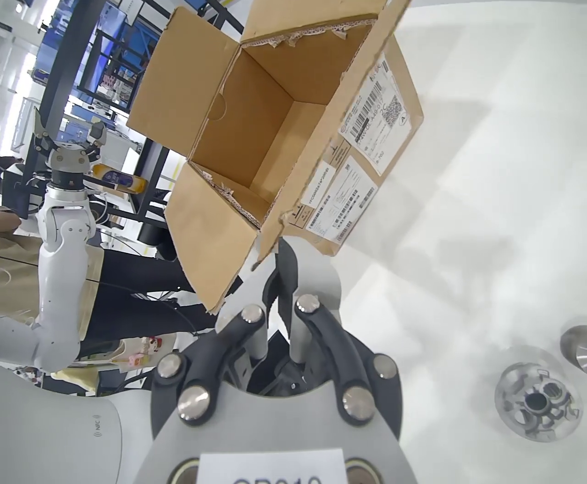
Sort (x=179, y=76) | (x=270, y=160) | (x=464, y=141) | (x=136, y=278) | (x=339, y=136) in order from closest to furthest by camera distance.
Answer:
(x=339, y=136), (x=464, y=141), (x=179, y=76), (x=270, y=160), (x=136, y=278)

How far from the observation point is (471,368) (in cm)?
21.6

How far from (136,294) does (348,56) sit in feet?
3.10

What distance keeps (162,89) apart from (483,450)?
66.0cm

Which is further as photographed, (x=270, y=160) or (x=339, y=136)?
(x=270, y=160)

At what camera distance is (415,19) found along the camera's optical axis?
32.8 cm

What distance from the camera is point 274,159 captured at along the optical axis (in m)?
0.49

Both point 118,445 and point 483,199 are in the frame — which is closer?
point 483,199

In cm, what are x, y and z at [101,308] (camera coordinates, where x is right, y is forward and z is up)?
(-60.7, 69.9, -21.8)

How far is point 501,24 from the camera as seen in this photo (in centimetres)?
24.1

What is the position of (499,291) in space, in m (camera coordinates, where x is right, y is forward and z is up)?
(0.215, 0.213, -0.051)

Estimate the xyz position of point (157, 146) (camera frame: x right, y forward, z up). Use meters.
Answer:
(-0.498, 0.826, 0.362)

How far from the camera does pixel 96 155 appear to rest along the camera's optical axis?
0.44 metres

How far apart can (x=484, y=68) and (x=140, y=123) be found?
0.54 meters

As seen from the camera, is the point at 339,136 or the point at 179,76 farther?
the point at 179,76

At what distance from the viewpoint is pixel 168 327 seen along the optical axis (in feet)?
2.85

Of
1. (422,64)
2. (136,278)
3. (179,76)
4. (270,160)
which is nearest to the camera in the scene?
(422,64)

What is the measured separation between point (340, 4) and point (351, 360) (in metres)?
0.33

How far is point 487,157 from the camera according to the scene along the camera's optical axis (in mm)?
238

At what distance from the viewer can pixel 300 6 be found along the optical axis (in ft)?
0.87

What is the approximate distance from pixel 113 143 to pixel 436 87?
3.88 meters

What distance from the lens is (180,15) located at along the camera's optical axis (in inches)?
13.30

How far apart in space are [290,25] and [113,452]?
26.36 inches
